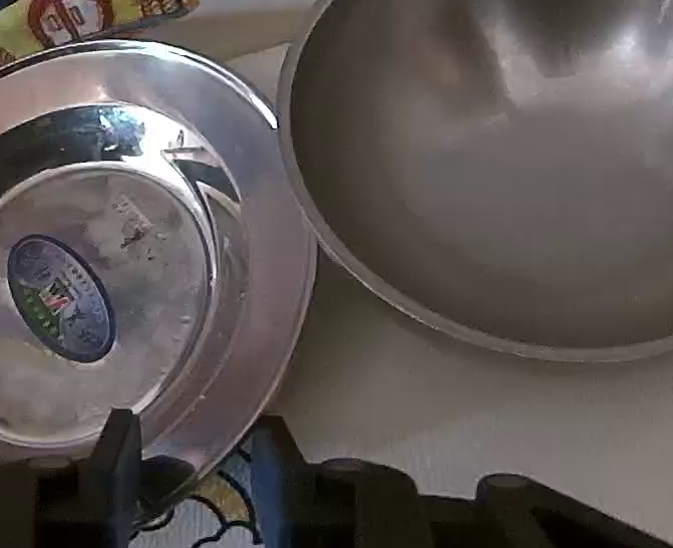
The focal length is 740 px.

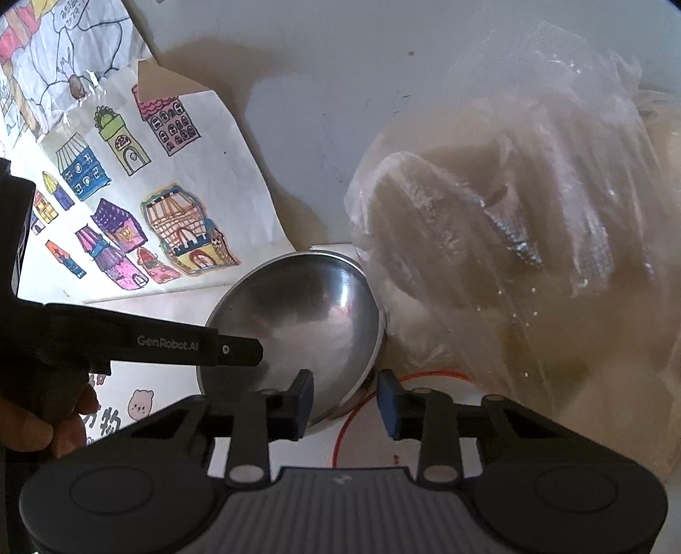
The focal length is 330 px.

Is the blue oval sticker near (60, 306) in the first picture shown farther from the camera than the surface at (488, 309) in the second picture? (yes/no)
Yes
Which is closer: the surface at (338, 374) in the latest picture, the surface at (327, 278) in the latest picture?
The surface at (338, 374) in the latest picture
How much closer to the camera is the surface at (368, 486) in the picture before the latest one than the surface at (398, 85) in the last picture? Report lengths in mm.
64 millimeters
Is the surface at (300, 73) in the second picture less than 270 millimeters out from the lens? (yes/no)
Yes
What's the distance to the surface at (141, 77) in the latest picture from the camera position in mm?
140 millimeters
